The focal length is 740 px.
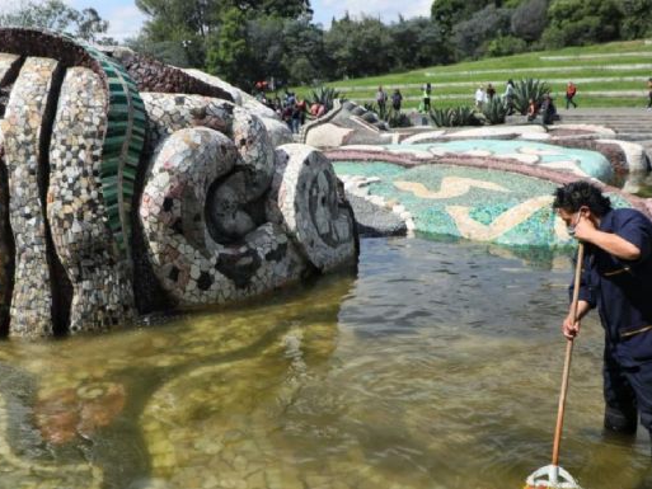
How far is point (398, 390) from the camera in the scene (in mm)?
3946

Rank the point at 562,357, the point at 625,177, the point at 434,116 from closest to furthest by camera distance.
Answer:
the point at 562,357 → the point at 625,177 → the point at 434,116

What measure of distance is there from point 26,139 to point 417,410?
289cm

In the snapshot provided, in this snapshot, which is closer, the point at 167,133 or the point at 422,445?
the point at 422,445

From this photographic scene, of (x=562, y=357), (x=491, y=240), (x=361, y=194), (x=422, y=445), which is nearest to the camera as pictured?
(x=422, y=445)

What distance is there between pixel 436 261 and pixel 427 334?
209 cm

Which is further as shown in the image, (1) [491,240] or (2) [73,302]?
(1) [491,240]

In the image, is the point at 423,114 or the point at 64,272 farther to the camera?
the point at 423,114

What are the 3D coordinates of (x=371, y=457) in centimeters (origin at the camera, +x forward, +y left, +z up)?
(325, -20, -93)

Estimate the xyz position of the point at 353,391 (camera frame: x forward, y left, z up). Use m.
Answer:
(3.94, -0.15, -0.78)

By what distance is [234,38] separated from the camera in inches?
1845

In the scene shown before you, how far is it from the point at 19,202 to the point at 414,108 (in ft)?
76.4

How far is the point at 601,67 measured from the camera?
1151 inches

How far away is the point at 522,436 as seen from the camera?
3.42m

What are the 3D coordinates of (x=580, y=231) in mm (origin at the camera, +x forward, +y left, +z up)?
(2942, -1001, 50)

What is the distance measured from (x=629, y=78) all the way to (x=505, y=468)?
26969 millimetres

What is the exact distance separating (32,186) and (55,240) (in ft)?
1.20

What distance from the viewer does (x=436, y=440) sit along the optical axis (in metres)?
3.40

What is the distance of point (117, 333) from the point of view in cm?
473

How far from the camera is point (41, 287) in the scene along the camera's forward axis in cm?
461

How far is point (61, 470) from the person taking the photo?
10.3 ft

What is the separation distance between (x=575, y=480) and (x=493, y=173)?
250 inches

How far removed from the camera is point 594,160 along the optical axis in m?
10.7
